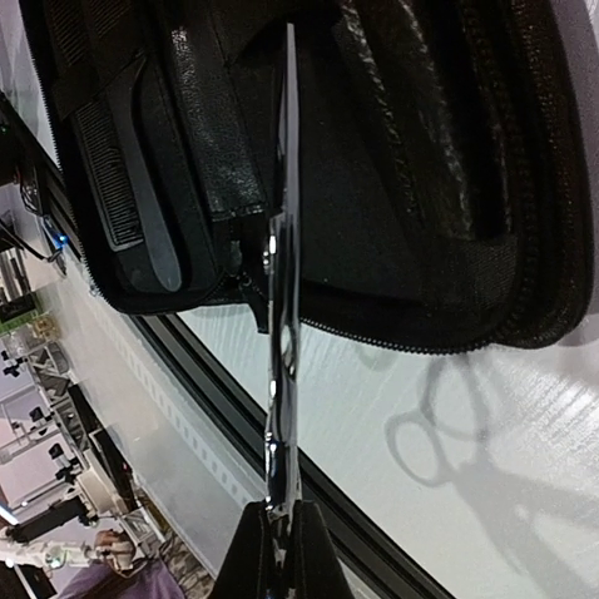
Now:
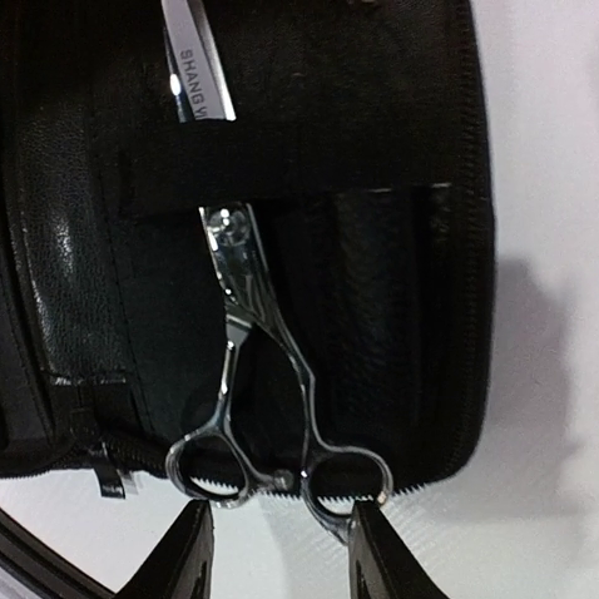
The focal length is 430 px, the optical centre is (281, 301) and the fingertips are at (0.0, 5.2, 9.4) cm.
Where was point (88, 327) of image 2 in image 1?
[232, 166]
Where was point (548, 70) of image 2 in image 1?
out of view
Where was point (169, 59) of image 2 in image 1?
out of view
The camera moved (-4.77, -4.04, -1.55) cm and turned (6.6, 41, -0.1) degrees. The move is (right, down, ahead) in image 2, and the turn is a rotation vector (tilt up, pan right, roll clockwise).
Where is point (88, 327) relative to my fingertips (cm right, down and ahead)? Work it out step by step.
In image 1: (232, 166)
Lens distortion: noticeable, but triangulation still works here
With the camera's turn undone = (232, 166) rotated by (-6.6, -41, 0.1) degrees = (-177, 172)
Shift in x = -177 - 88 = -265 px
Pixels from centre = -177 - 281 = -458 px
Depth = (focal length * move right - pixels from centre * move ahead) / shift = (430 * (-4.77) - (-458) * (-1.55)) / (-265) = (-2051.1 - 709.9) / (-265) = -2761 / (-265) = 10.4 cm
Right of the camera ≈ -5.0 cm
Down from the camera ≈ 0.7 cm
Offset = (right, down, depth) - fingertips = (-5.0, 0.7, 10.4) - (0.0, 5.2, 9.4) = (-5.0, -4.5, 1.0) cm
Would the fingertips close on that exact spot? no
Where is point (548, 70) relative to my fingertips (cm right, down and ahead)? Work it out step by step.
In image 1: out of view, so can't triangulate
Depth by eye ≈ 7.8 cm
Right of the camera ≈ 6.3 cm
Down from the camera ≈ -5.5 cm
Offset = (right, down, depth) - fingertips = (6.3, -5.5, 7.8) - (0.0, 5.2, 9.4) = (6.3, -10.7, -1.6) cm
Would the fingertips close on that exact spot? no
